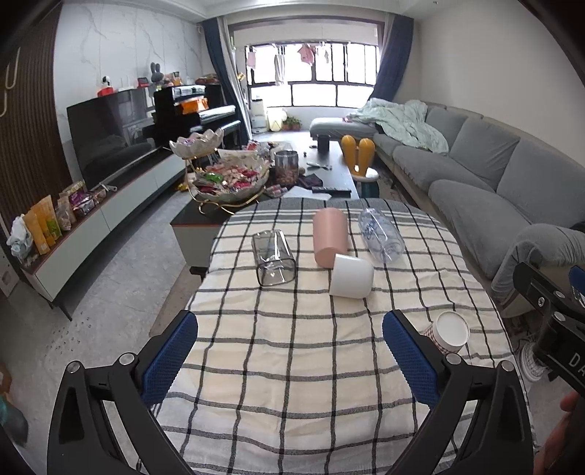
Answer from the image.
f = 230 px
> Depth reading at pixel [285, 358]? Say it as you would aloud.
Twenty-eight centimetres
> Report the depth value at pixel [436, 137]. Say it as you would aloud.
One hundred sixty-one centimetres
> How far is pixel [274, 331] from me, looking through this camera? Say it as you would aloud.
Thirty-two centimetres
> Distance from pixel [298, 118] to pixel [379, 133]? Say it as you would aloud.
Two hundred seventy-two centimetres
> Along the viewing direction, how far away is pixel [379, 133]? Say it as you would aloud.
Two hundred six centimetres
> Could you estimate how far pixel [378, 377] is from the camera? Say it as you would aloud.
Twenty-five centimetres
> Pixel [117, 118] — depth? Say it as you would aloud.
One hundred twenty-eight centimetres
> What's the z-distance of pixel [298, 118] from the camera? Say it as you would aloud.
Four hundred nineteen centimetres
